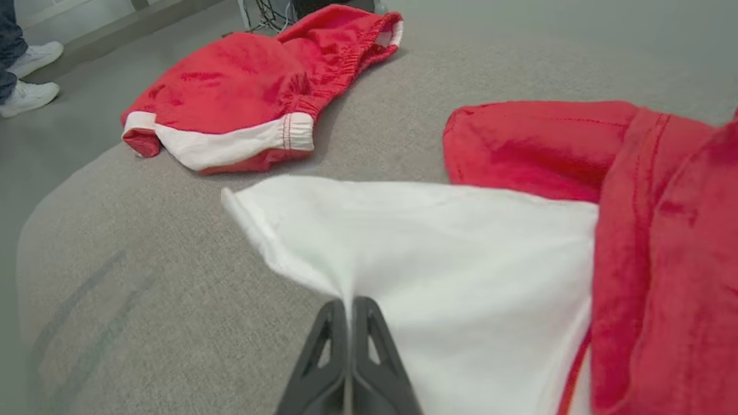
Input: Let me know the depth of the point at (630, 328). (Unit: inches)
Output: It's about 4.9 inches away.
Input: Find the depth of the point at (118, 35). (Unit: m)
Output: Around 2.071 meters.
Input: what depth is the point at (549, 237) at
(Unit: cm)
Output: The point at (549, 237) sits about 15.2 centimeters away.
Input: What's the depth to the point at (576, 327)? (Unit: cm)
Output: It's 13.4 centimeters away.
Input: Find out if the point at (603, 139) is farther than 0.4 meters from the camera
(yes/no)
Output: no
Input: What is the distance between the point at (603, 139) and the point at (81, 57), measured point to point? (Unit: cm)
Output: It's about 240.8 centimeters.
